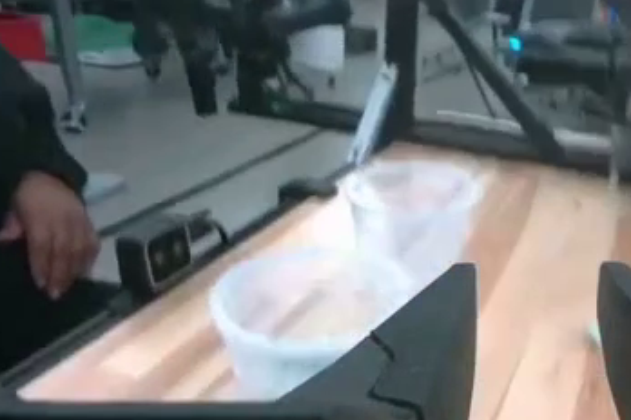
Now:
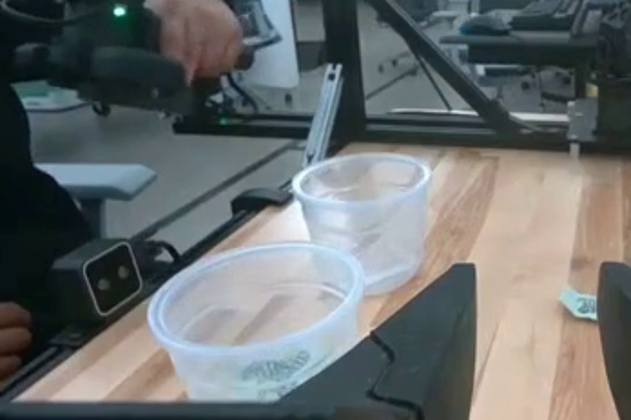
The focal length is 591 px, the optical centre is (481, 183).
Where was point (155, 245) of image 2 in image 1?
[207, 225]
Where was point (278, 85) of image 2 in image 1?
[322, 67]
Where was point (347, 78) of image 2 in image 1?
[400, 80]
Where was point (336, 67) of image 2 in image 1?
[390, 68]
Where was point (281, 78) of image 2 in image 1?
[327, 60]
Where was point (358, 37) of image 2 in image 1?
[415, 41]
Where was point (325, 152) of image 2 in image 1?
[371, 150]
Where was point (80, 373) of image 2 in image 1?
[129, 341]
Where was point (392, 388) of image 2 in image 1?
on the gripper
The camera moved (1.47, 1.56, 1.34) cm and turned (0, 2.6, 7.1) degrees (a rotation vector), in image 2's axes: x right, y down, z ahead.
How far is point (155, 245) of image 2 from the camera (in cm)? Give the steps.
In image 1: (207, 225)
Lens distortion: small
Without the rotation = (207, 225) rotated by (0, -2.6, -7.1) degrees = (181, 262)
Disparity in x = 181 - 155 = 26 px
Pixels from centre = 181 - 481 = -300 px
Depth = (focal length · move right - pixels from centre · move ahead) / disparity = (591 · 1.47 - (-300) · 1.34) / 26 = (868.77 - (-402)) / 26 = 1270.77 / 26 = 48.9 cm
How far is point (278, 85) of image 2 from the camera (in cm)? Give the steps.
In image 1: (322, 67)
Lens distortion: small
Without the rotation = (322, 67) rotated by (0, -2.6, -7.1) degrees = (280, 88)
Disparity in y = 88 - 85 = 3 px, too small to triangulate
Depth by eye ≈ 398.1 cm
